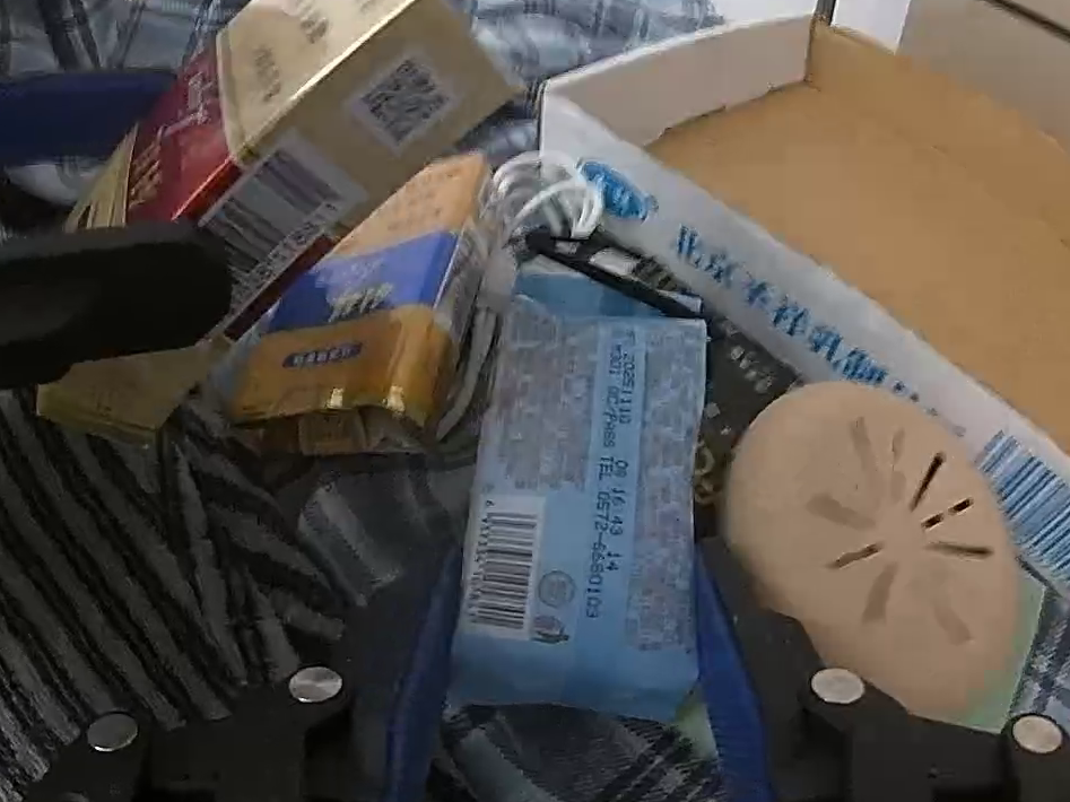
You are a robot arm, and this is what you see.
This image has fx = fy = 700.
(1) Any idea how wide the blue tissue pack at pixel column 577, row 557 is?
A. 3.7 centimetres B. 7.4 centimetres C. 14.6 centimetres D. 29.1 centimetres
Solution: A.
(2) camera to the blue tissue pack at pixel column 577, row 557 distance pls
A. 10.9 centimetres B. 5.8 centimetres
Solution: A.
